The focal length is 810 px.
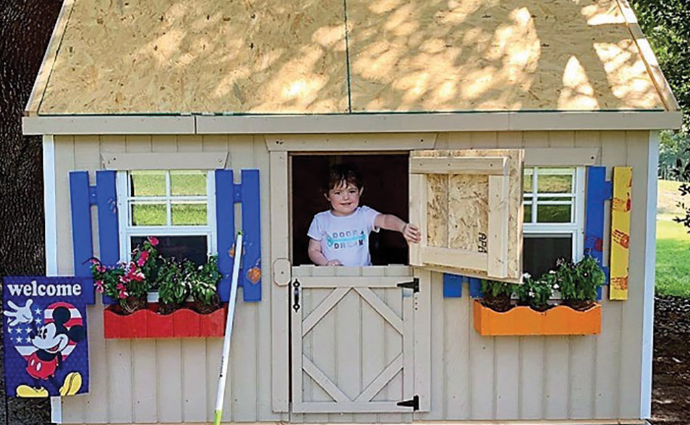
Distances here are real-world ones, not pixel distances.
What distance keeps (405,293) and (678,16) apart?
19.7ft

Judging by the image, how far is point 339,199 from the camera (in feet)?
19.4

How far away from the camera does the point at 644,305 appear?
5.64 metres

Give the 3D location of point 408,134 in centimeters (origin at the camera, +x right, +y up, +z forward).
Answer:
(43, 52, 548)

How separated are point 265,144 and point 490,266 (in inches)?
67.5

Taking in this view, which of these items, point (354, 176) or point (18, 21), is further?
point (18, 21)

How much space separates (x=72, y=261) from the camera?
18.2 ft

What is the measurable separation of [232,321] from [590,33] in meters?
3.27

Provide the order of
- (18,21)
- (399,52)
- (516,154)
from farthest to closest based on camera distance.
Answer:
(18,21), (399,52), (516,154)

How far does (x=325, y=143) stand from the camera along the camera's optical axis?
5.47m

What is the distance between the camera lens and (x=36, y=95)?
17.8 ft

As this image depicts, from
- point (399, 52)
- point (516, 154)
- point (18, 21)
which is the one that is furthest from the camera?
point (18, 21)

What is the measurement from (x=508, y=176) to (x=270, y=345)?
202cm

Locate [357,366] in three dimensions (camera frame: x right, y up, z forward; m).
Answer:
(0.08, -1.07, 5.65)

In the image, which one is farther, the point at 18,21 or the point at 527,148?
the point at 18,21

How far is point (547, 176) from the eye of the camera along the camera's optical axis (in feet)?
18.2

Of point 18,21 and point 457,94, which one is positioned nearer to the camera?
point 457,94

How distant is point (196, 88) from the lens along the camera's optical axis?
5547 millimetres

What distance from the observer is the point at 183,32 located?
5848 millimetres

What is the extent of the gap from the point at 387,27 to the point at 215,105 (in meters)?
1.42

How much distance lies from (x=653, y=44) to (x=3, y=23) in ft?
25.2

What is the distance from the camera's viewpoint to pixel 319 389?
5.67 m

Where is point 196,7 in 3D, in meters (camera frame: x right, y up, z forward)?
(-1.09, 1.52, 5.98)
